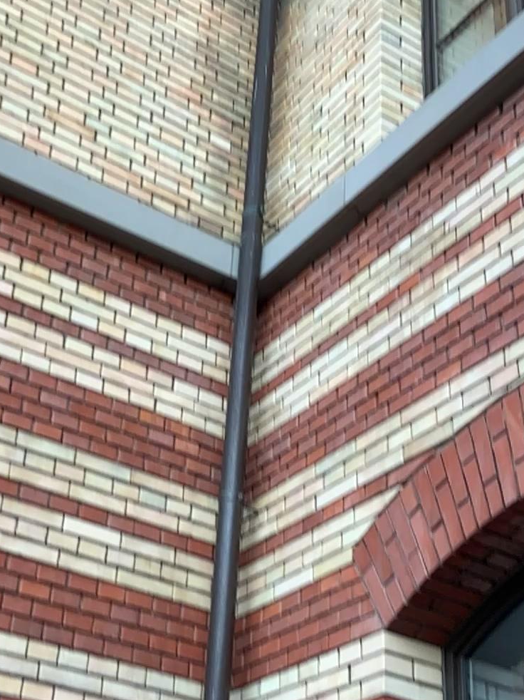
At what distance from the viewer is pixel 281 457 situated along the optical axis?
4.67 meters

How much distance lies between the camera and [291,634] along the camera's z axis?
415 centimetres

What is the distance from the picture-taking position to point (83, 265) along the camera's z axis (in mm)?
4828

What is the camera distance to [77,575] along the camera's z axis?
4215mm

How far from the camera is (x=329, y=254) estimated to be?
4.94 metres

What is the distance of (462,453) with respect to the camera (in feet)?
12.1

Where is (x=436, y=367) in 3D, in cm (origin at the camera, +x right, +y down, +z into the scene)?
(60, 6, 397)

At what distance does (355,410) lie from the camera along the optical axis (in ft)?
14.1

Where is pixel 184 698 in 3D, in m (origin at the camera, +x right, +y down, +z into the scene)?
(-0.29, 1.30, 4.23)

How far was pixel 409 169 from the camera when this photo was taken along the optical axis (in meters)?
4.64

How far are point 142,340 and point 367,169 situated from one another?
119cm

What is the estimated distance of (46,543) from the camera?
4.19 m

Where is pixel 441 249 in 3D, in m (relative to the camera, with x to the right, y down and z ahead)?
(0.66, -0.37, 4.21)
